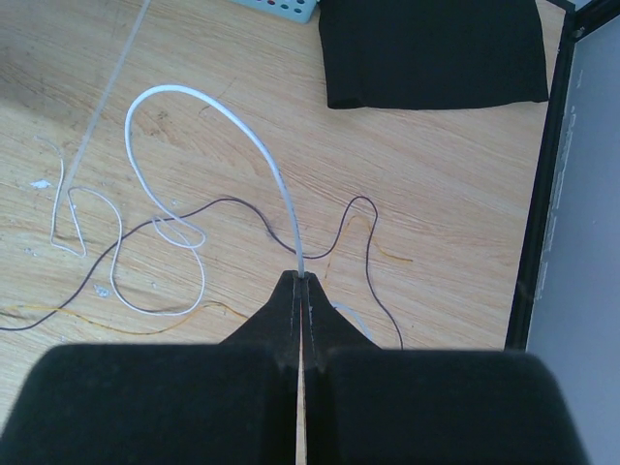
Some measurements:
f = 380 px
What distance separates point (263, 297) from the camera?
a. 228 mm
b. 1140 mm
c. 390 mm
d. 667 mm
c
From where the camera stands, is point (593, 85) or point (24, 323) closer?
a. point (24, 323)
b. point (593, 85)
a
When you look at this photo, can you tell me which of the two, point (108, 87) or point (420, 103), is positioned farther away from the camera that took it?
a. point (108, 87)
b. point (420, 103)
b
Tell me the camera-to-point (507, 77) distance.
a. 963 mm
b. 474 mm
b
